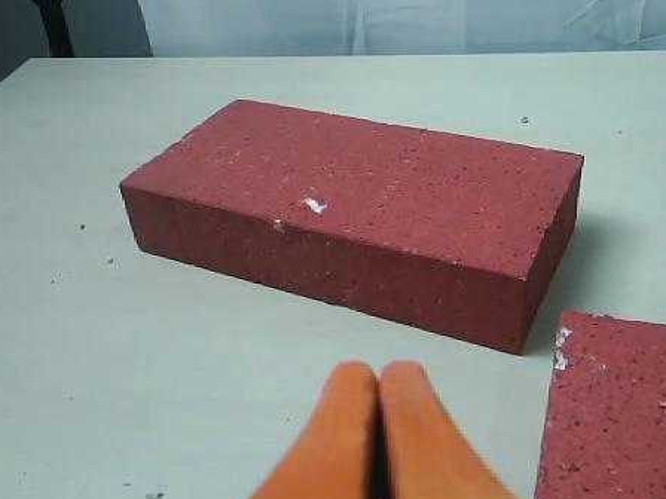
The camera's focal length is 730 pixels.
Prompt: For this image, determine the depth of the point at (506, 192). [m] Tell me briefly.
Response: The camera is 0.383 m from the point at (506, 192).

Prompt: What is the distance between the camera and the point at (113, 453)? [m] Tell me briefly.
Response: Estimated at 0.331 m.

Prompt: For this image, determine the depth of the point at (143, 462). [m] Tell me briefly.
Response: The point at (143, 462) sits about 0.325 m away.

Prompt: From the point at (143, 462), how far is the point at (179, 324)? [m] Tell me briefly.
Response: I'd say 0.088 m.

Prompt: When you look at this photo, can you tell me which of the two, the point at (375, 17) or the point at (179, 324), is positioned farther away from the camera that took it? Tell me briefly.
Response: The point at (375, 17) is the farther one.

Prompt: how far is the point at (113, 453) from the point at (506, 192) in real life
[m] Tell me briefly.
Response: My estimate is 0.228 m.

Prompt: Depth check: is the point at (207, 43) in front of the point at (298, 314) from the camera's point of view? (Y/N)
Response: N

